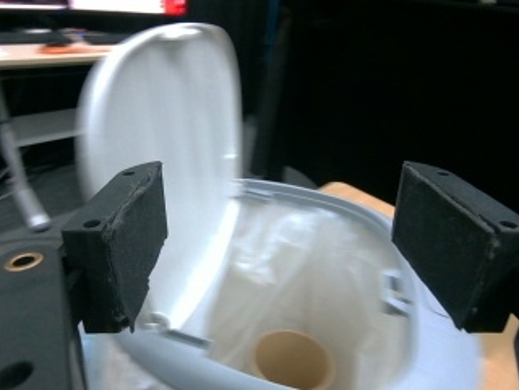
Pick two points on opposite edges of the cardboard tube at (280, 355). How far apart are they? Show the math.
Physical size ≈ 6.8 cm
Opposite edges: (254, 348), (329, 369)
Apparent size = √((329 - 254)² + (369 - 348)²) = 78 px
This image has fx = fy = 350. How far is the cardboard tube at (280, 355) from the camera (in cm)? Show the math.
Distance = focal length × physical size / apparent size = 350 × 6.8 / 78 = 30.5 cm
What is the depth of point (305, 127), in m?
1.663
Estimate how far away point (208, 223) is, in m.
0.248
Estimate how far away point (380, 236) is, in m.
0.264
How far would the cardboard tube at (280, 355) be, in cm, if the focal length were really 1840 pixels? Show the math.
Distance = focal length × physical size / apparent size = 1840 × 6.8 / 78 = 160.4 cm
